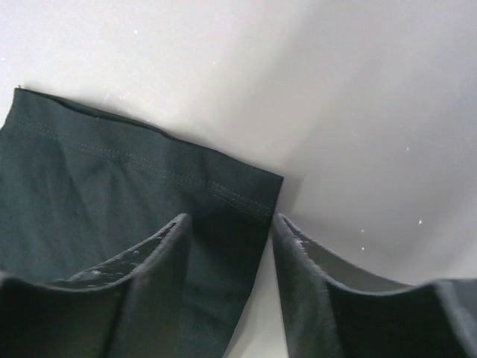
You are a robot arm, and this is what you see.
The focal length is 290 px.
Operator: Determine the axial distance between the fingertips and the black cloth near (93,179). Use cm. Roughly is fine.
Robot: 3 centimetres
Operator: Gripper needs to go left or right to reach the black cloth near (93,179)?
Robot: left
